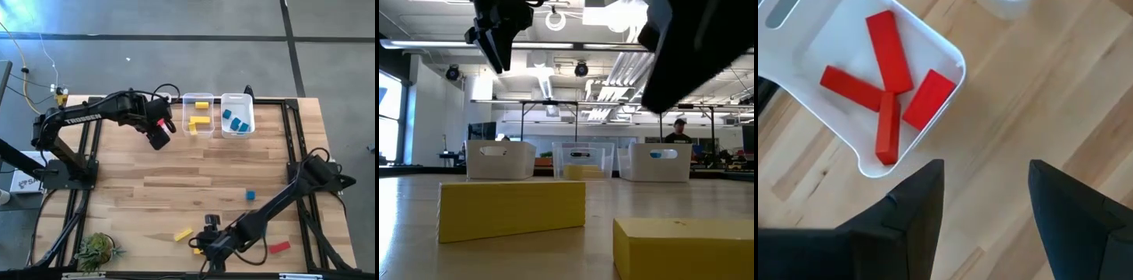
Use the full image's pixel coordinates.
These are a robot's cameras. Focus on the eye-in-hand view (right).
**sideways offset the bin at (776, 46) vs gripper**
Something like 0.212 metres left.

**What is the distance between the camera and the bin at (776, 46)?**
I'd say 0.304 metres.

